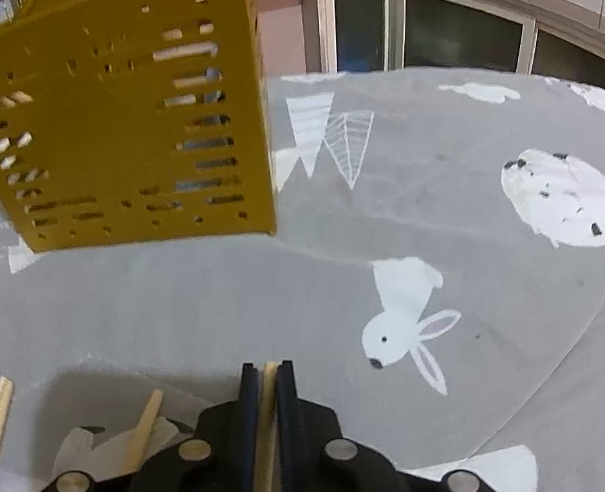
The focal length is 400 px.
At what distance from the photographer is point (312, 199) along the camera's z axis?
0.215m

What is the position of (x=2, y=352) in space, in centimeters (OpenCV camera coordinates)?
(-14.7, 5.1, 14.9)

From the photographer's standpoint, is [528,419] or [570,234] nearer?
[528,419]

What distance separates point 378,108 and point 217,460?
26.5cm

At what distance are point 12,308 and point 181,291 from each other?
0.325 feet

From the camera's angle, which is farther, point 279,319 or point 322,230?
point 322,230

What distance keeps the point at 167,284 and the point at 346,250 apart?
0.282ft

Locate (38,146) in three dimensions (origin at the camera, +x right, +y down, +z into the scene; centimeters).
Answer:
(-12.3, -4.9, 15.3)

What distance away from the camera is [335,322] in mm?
161

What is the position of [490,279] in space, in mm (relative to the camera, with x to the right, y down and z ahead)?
(89, 15, 172)

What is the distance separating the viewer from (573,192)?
216mm

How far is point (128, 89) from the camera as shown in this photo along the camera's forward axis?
14.2 centimetres

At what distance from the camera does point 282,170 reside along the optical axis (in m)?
0.236

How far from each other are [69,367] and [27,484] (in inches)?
2.24

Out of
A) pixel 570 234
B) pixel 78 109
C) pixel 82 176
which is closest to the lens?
pixel 78 109

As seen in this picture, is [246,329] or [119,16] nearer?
[119,16]

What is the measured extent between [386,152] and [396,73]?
0.131 m

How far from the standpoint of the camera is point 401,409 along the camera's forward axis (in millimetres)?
133

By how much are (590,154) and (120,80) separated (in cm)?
32.4

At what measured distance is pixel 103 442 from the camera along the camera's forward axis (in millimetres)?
123

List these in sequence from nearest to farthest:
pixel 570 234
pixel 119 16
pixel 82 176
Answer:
pixel 119 16, pixel 82 176, pixel 570 234

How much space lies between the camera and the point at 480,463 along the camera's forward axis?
11.5 centimetres

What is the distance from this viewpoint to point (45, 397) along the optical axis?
135mm
